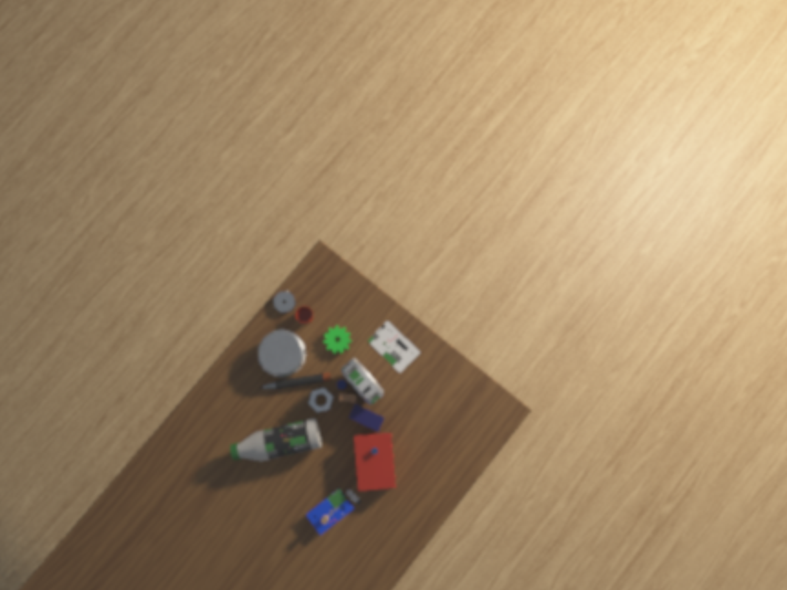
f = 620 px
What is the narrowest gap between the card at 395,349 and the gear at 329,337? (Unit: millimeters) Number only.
30

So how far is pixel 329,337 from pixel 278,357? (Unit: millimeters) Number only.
101

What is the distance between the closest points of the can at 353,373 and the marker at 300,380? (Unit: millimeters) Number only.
27

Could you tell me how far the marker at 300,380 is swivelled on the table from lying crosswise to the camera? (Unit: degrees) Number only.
9

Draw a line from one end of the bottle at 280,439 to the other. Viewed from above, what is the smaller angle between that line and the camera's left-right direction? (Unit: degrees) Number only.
13

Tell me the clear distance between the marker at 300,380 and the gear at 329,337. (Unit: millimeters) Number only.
37

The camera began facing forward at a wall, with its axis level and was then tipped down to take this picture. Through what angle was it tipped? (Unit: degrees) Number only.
79

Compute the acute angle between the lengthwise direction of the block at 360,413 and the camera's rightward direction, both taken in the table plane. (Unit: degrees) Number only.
24

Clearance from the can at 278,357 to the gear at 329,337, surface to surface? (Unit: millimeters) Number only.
37

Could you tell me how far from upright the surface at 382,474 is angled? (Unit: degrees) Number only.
90

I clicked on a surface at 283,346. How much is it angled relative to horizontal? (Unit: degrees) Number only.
0

